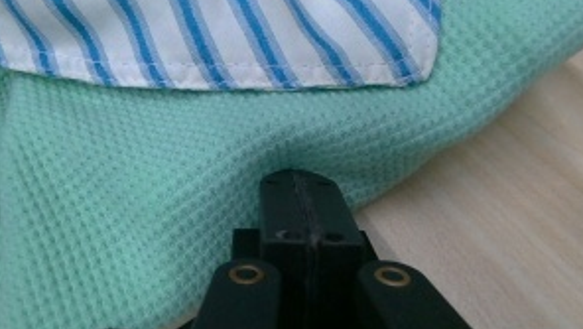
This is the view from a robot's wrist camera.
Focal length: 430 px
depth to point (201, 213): 9 cm
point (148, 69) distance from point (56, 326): 6 cm
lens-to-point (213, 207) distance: 9 cm
